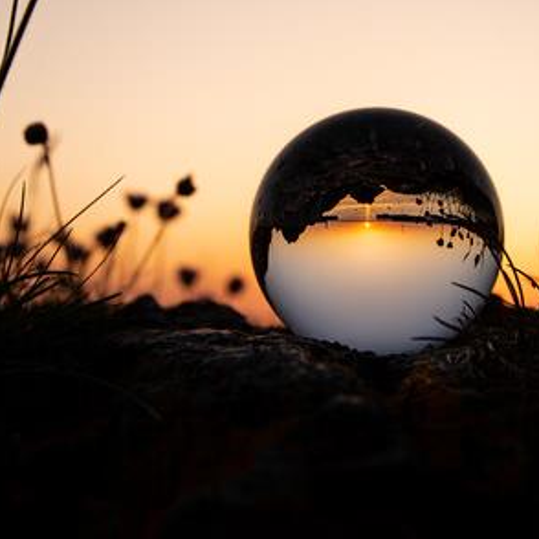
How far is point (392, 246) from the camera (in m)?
0.31
